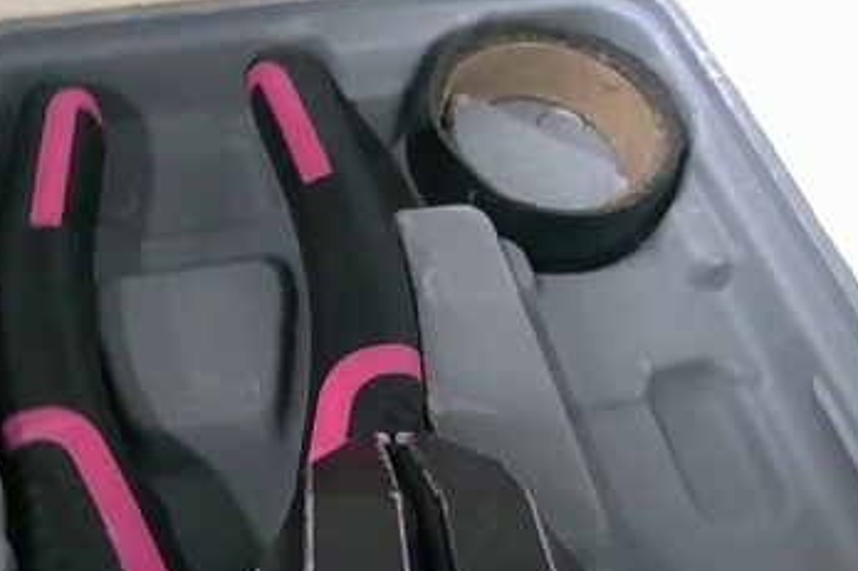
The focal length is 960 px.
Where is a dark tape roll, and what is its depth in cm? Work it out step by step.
Location: (572, 226)
Edges: (425, 65), (663, 211)
Apparent size = √((663 - 425)² + (211 - 65)²) = 279 px
True size ≈ 4.0 cm
Distance from the camera = focal length · true size / apparent size = 960 · 4.0 / 279 = 13.8 cm
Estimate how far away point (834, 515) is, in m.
0.109
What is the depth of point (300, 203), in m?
0.130
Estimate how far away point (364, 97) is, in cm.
14.8
